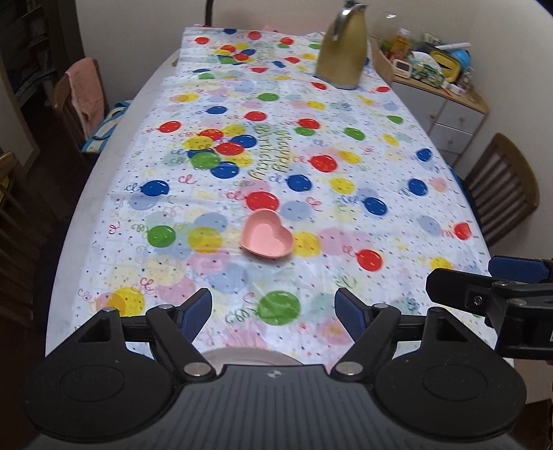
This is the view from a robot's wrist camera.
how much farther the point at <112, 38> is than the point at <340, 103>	124 mm.
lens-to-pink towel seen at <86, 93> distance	750 mm.
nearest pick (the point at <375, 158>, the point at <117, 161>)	The point at <117, 161>.
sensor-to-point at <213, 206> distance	383 mm.
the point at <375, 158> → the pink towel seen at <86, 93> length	1102 mm.
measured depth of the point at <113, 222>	349 mm.
